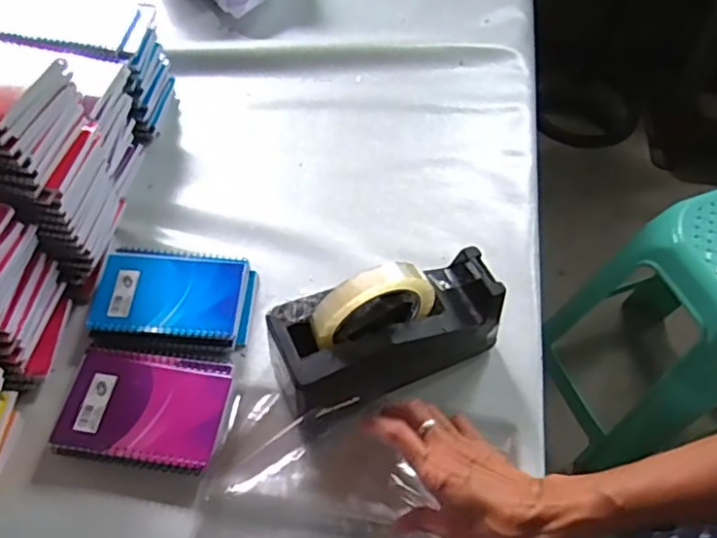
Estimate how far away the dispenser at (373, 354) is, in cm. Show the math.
Edges: (273, 368), (505, 297)
Physical size ≈ 20.8 cm
Size in the image = √((505 − 273)² + (368 − 297)²) = 243 px
Focal length ≈ 600 px
Depth = focal length × physical size / size in the image = 600 × 20.8 / 243 = 51.4 cm
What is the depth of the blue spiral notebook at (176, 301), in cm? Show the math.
Edges: (95, 290), (243, 300)
Physical size ≈ 14.1 cm
Size in the image = √((243 − 95)² + (300 − 290)²) = 148 px
Depth = focal length × physical size / size in the image = 600 × 14.1 / 148 = 57.2 cm
